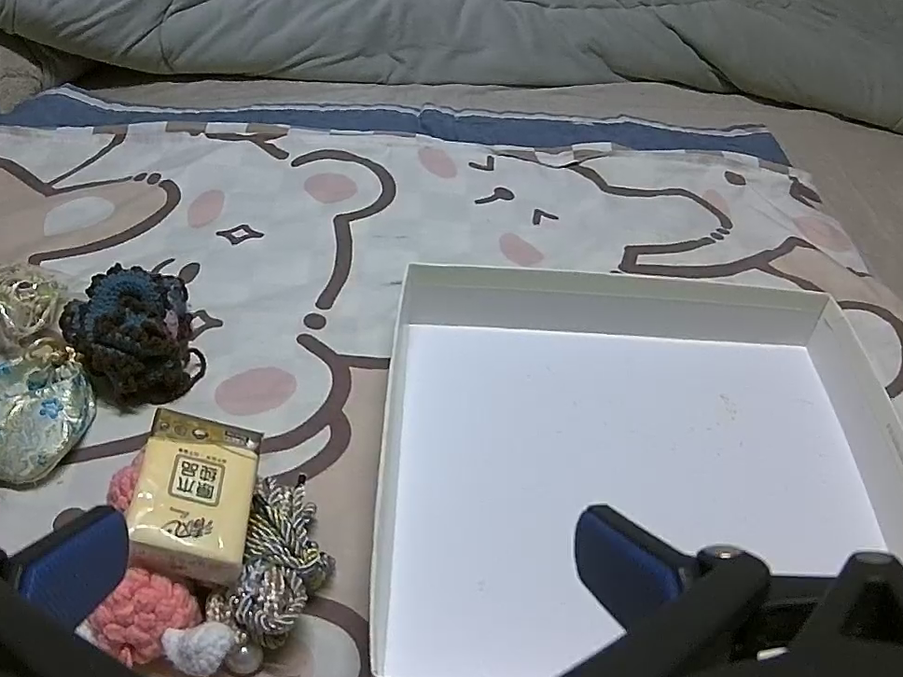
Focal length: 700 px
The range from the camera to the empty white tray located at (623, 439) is 39.4 centimetres.
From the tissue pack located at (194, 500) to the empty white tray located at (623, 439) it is 25.2 centimetres.
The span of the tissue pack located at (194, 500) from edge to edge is 5.4 centimetres.
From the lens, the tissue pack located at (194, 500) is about 29.7 centimetres away.
